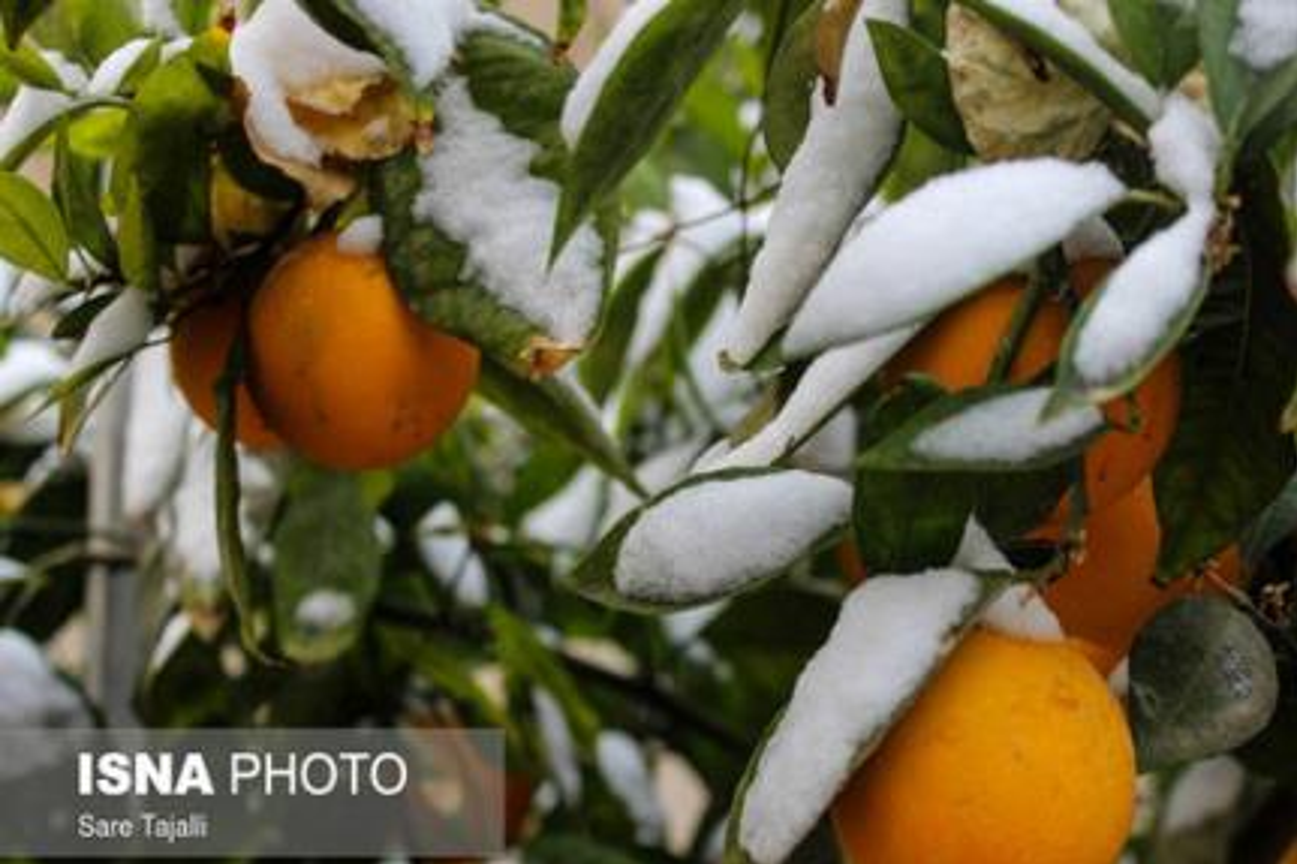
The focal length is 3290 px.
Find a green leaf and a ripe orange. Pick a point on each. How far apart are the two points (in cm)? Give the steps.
Green leaf: pixel (1229, 419), depth: about 86.0 cm
Ripe orange: pixel (994, 793), depth: about 82.2 cm
Difference across the image: about 11.4 cm
Depth difference = 86.0 - 82.2 = 3.8 cm
Distance = sqrt(difference across the image^2 + depth difference^2) = sqrt(11.4^2 + 3.8^2) = 12.0 cm
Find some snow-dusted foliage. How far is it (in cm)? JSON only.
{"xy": [850, 702], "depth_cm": 81.8}
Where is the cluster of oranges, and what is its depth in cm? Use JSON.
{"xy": [326, 362], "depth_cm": 99.8}
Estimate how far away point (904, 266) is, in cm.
75.5
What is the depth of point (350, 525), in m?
1.33
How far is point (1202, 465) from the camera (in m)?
0.86
